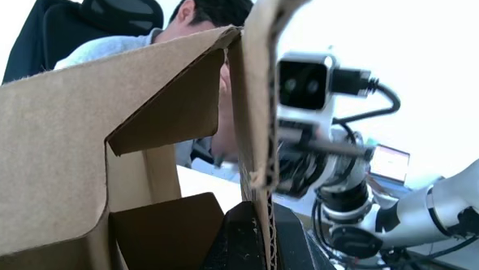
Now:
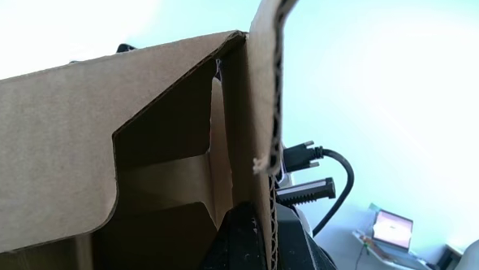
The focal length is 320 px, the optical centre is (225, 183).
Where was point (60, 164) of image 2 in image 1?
moved
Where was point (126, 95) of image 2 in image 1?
moved
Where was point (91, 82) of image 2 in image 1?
moved
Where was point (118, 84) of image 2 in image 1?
moved
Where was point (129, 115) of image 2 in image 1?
on the gripper
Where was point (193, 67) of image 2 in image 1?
on the gripper
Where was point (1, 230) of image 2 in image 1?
moved
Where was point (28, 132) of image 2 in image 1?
moved
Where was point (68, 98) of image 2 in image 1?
moved
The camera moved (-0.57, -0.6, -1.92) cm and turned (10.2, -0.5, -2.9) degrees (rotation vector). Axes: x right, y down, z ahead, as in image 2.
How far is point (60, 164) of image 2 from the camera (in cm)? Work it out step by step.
Match in image 1: it moved, so can't triangulate
Estimated depth ~ 6.4 cm
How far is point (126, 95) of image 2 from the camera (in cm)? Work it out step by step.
Match in image 1: it moved, so can't triangulate
Estimated depth ~ 6.5 cm
